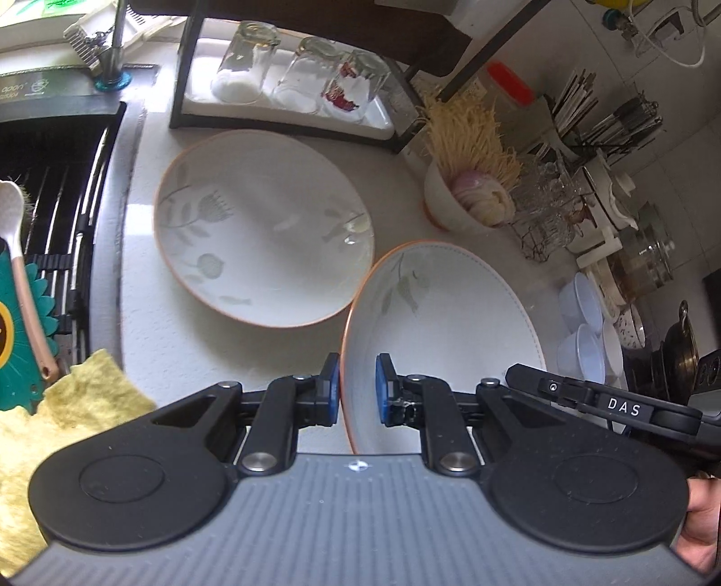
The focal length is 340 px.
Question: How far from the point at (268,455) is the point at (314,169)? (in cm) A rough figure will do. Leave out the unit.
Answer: 28

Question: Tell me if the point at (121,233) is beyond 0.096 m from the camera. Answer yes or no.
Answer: Yes

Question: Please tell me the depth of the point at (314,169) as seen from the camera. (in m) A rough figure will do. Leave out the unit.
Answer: 0.30

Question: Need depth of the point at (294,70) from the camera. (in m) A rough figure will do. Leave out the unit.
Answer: 0.33

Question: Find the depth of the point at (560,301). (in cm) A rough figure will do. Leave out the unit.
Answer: 53

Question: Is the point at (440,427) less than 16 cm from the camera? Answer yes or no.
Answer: Yes

